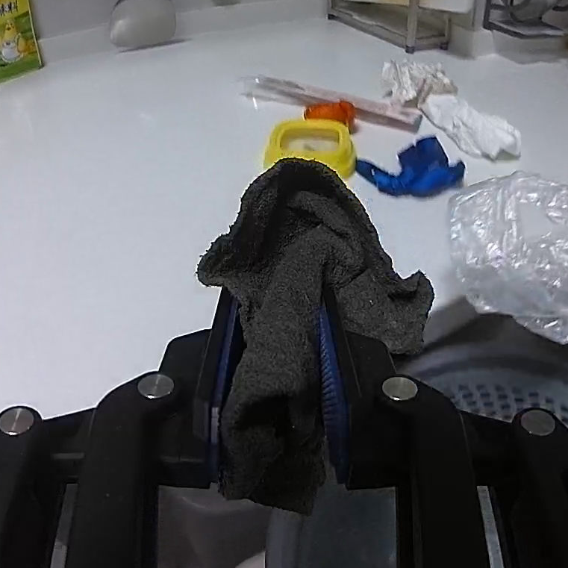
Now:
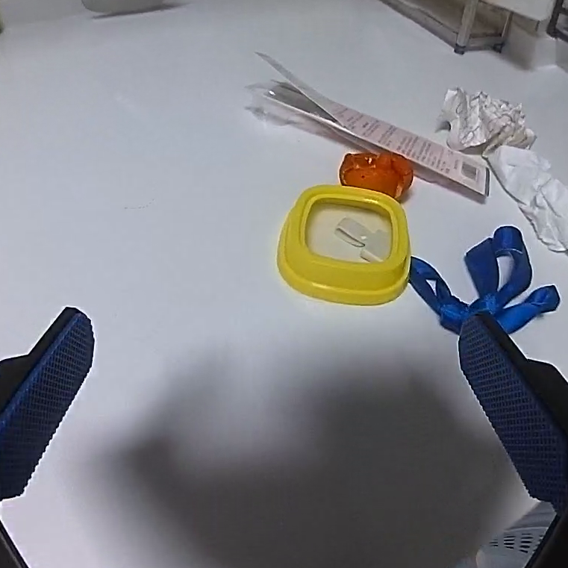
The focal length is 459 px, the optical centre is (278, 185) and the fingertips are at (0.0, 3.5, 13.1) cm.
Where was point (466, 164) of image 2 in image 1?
[404, 112]
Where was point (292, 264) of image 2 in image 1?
[270, 158]
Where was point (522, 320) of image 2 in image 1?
[435, 183]
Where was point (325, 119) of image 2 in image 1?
[295, 90]
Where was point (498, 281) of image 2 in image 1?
[419, 164]
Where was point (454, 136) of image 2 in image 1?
[395, 97]
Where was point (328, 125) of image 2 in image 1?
[297, 94]
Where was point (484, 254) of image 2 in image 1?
[411, 154]
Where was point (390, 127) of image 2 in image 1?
[345, 94]
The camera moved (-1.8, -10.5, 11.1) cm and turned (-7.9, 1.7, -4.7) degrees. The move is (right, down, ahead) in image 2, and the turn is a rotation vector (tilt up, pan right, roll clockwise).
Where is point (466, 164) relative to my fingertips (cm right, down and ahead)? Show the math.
Match in image 1: (404, 112)
Lens distortion: large, but it has little effect on this depth
With the camera's turn undone = (404, 112) rotated by (7.9, -1.7, 4.7) degrees = (401, 57)
Parallax in y = 57 - 164 = -107 px
Pixels from centre = 57 - 185 = -128 px
Depth = (focal length · move down - pixels from centre · move ahead) / parallax = (459 · (-10.5) - (-128) · 11.1) / (-107) = (-4819.5 - (-1420.8)) / (-107) = -3398.7 / (-107) = 31.8 cm
Right of the camera ≈ 13.9 cm
Down from the camera ≈ -1.5 cm
Offset = (right, down, depth) - fingertips = (13.9, -1.5, 31.8) - (0.0, 3.5, 13.1) = (13.9, -5.0, 18.7) cm
Would the fingertips close on that exact spot? no
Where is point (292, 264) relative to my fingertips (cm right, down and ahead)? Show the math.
Match in image 1: (270, 158)
Lens distortion: small
With the camera's turn undone = (270, 158) rotated by (7.9, -1.7, 4.7) degrees = (261, 92)
Parallax in y = 92 - 264 = -172 px
Pixels from centre = 92 - 185 = -93 px
Depth = (focal length · move down - pixels from centre · move ahead) / parallax = (459 · (-10.5) - (-93) · 11.1) / (-172) = (-4819.5 - (-1032.3)) / (-172) = -3787.2 / (-172) = 22.0 cm
Right of the camera = (x - centre x) · depth / focal length = (292 - 278) · 22.0 / 459 = 0.7 cm
Down from the camera = (y - centre y) · depth / focal length = (264 - 185) · 22.0 / 459 = 3.8 cm
Offset = (right, down, depth) - fingertips = (0.7, 3.8, 22.0) - (0.0, 3.5, 13.1) = (0.7, 0.3, 8.9) cm
Would the fingertips close on that exact spot? no
